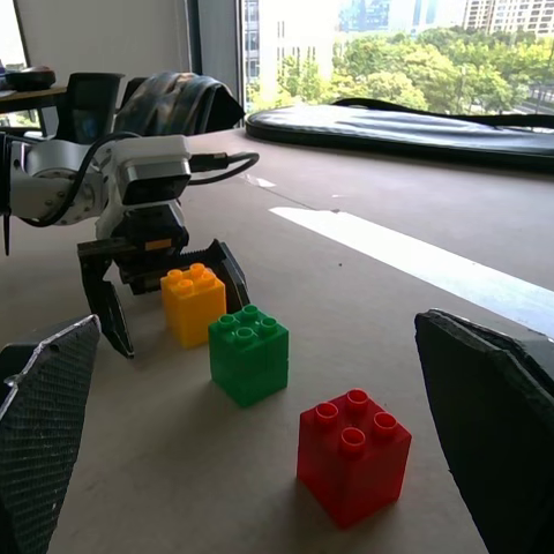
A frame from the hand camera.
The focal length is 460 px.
**Check this for me: is the yellow-orange cube seen at (194, 294) narrower than 0.06 m? True or false?**
true

**To put the yellow-orange cube seen at (194, 294) where the red cube seen at (353, 444) is, should it go right or left in the photo?**
right

**To get the red cube seen at (353, 444) over to the green cube seen at (247, 341), would it have to go right or left in the image?**
left

**Does the red cube seen at (353, 444) need to move down or up in the image so that it reaches the yellow-orange cube seen at (194, 294)?**
up

**Destination is the yellow-orange cube seen at (194, 294). Moving the red cube seen at (353, 444) there: closer to the camera or farther from the camera?**
farther

**Suppose the fingers open to 0.02 m. Is the green cube seen at (247, 341) narrow enough to slip between them? True or false?**
false

**Moving the red cube seen at (353, 444) toward the green cube seen at (247, 341): up or down, as seen in the picture?**
up

